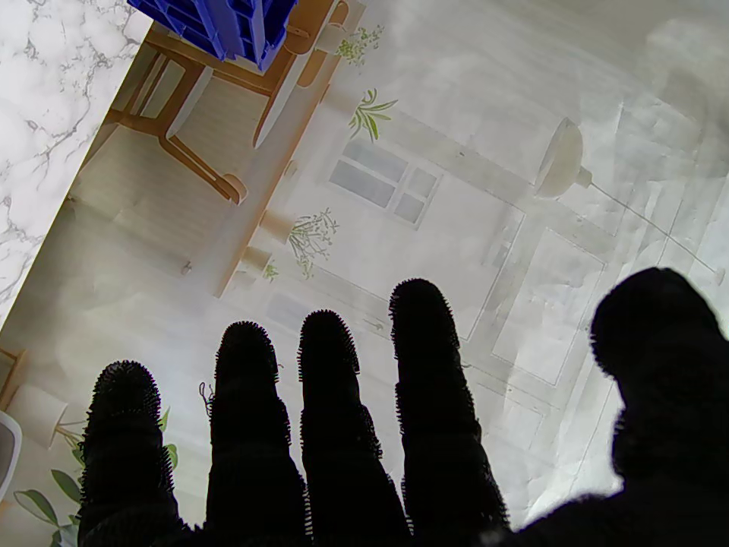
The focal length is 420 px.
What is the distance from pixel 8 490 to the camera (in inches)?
20.47

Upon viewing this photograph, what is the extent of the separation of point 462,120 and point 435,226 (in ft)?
0.565

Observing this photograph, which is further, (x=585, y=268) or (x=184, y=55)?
(x=585, y=268)

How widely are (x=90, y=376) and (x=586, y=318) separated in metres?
0.728

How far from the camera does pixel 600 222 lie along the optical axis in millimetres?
683

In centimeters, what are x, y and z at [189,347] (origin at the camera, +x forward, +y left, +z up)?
(58.2, 25.0, -10.6)

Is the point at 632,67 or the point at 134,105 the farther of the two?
the point at 632,67

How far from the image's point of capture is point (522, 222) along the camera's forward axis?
654 mm

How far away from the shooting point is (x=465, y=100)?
651mm

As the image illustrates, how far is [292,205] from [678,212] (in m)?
0.652

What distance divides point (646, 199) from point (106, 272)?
847mm

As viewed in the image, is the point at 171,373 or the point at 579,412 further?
the point at 579,412

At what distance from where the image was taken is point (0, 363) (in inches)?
19.59

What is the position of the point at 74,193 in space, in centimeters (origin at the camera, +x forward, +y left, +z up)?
(56.0, 40.1, 11.1)

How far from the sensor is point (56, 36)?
30.1 cm

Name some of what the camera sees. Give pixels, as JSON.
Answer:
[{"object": "box", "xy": [218, 23]}]

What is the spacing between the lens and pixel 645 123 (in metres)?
0.713

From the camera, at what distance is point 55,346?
0.512 metres
